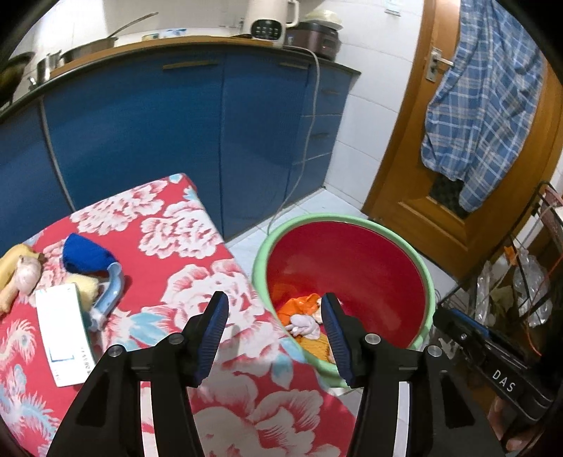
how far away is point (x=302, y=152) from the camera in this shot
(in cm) Roughly 94.8 cm.
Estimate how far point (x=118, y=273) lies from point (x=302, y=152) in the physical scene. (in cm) Roughly 93.8 cm.
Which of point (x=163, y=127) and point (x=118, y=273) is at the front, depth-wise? Point (x=118, y=273).
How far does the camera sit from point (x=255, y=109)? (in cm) Roughly 60.8 cm.
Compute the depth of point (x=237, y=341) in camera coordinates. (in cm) Roughly 17.1 cm.
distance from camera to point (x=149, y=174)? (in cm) Roughly 48.5 cm.
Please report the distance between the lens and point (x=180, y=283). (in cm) Roughly 20.1 cm.
